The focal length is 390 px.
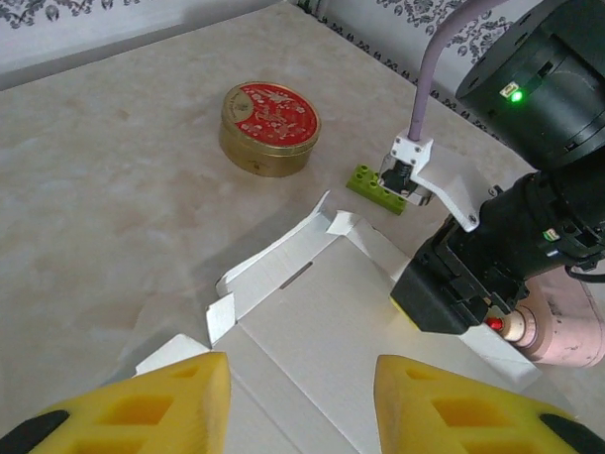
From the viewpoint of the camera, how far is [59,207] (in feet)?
0.99

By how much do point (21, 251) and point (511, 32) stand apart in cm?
33.8

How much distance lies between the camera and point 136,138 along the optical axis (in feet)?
1.20

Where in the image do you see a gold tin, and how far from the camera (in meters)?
(269, 128), 0.368 meters

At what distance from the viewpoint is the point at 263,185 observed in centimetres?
37.5

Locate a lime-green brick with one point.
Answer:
(376, 184)

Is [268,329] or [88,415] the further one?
[268,329]

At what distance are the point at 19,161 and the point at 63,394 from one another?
19.9cm

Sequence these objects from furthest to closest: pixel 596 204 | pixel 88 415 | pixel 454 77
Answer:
1. pixel 454 77
2. pixel 596 204
3. pixel 88 415

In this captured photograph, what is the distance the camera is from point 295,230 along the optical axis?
0.35 meters

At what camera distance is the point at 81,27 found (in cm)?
40.6

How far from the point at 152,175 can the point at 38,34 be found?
0.19 m

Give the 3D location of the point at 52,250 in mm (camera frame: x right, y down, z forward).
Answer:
(-183, 17, 282)

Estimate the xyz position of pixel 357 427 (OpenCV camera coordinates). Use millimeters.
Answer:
(38, 139, 267)

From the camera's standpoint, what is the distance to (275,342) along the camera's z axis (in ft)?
0.94

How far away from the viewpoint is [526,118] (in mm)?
180

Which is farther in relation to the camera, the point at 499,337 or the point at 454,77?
the point at 454,77

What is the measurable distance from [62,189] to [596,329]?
445 millimetres

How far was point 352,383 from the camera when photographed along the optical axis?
0.935 feet
